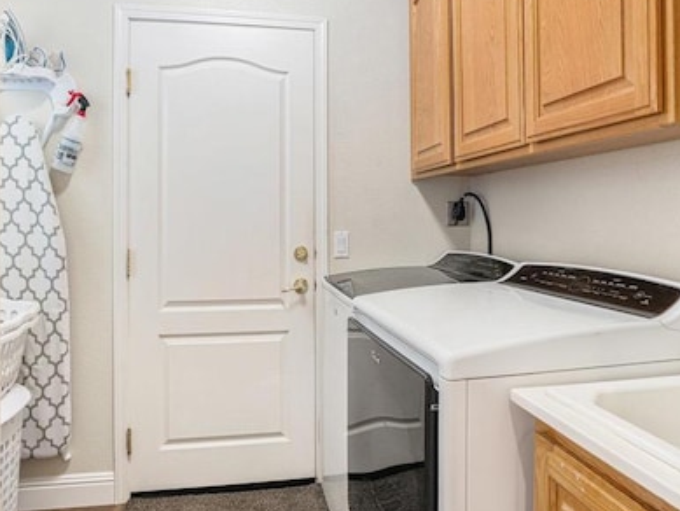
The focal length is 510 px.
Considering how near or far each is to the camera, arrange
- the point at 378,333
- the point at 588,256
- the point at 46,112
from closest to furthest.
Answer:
1. the point at 378,333
2. the point at 588,256
3. the point at 46,112

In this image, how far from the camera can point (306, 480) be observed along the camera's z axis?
2.43 m

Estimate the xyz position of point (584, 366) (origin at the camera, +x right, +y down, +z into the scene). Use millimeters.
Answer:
(489, 220, 1015)

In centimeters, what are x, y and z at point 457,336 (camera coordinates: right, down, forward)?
(25, 17, 107)

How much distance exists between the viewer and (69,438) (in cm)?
222

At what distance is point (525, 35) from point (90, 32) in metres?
1.82

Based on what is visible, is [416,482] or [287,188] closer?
[416,482]

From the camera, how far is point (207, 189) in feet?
7.59

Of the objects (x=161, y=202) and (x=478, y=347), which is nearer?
(x=478, y=347)

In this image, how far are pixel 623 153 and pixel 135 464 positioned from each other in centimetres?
229

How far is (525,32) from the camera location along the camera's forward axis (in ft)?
4.68

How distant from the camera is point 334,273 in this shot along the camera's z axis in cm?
242

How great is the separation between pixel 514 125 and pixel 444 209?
3.36 ft

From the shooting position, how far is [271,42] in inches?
92.0

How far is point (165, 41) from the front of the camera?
88.9 inches

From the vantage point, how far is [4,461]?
1.80m

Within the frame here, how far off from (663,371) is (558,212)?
931 mm

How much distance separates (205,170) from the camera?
2307mm

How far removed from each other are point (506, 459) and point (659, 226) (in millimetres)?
859

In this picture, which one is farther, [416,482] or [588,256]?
[588,256]

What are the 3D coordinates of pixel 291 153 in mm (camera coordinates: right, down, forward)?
(-227, -482, 2373)

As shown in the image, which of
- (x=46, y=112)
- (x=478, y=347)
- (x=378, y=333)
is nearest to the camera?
(x=478, y=347)

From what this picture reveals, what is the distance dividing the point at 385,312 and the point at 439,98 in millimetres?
1075
